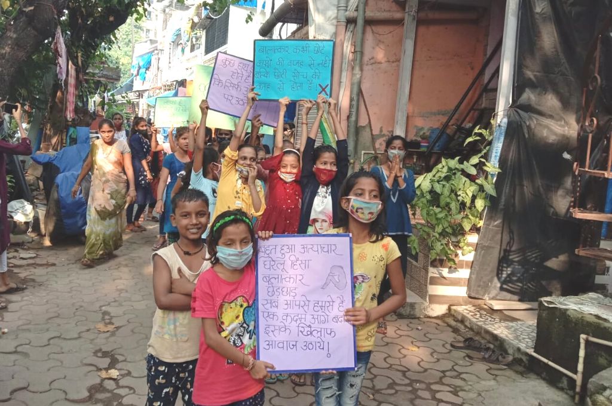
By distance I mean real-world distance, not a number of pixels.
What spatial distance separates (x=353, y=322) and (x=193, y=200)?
97 centimetres

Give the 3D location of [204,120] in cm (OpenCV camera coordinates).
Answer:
(-91, -74, 429)

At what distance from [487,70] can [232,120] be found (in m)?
4.38

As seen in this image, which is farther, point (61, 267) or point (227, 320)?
point (61, 267)

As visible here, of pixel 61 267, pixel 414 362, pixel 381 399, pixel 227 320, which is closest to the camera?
pixel 227 320

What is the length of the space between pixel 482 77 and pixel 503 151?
10.8 ft

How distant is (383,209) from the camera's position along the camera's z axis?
2.56 meters

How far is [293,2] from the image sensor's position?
31.9 feet

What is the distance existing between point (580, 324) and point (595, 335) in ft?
0.44

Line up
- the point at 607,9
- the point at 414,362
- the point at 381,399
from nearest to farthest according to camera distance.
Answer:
the point at 381,399 → the point at 414,362 → the point at 607,9

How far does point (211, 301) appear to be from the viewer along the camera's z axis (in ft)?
6.68

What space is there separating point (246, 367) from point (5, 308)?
388cm

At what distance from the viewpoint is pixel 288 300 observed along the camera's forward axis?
7.45ft

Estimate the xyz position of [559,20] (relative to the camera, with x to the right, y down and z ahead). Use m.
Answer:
(2.74, -1.98, 5.19)

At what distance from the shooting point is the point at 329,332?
2.27 metres

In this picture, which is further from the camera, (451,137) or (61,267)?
(451,137)

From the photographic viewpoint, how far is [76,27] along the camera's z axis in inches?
413

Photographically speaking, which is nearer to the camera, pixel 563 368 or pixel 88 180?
pixel 563 368

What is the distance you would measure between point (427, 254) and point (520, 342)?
4.55 feet

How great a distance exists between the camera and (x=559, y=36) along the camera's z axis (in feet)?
17.1

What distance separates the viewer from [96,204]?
623 centimetres

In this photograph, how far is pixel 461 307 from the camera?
17.4 feet

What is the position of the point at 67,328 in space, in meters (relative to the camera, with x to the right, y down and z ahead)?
(-2.19, 1.15, 4.41)
